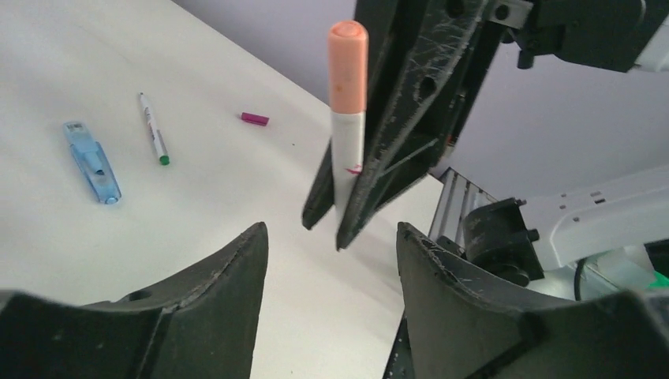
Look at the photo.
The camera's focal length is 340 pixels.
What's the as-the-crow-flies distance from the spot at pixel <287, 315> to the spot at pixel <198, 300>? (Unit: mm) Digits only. 284
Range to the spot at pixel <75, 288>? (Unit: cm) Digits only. 27.5
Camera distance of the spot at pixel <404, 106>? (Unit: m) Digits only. 0.150
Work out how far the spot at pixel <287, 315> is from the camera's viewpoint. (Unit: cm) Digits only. 33.7
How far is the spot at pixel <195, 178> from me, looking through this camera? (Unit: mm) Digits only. 402
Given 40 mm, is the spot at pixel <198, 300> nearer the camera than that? no
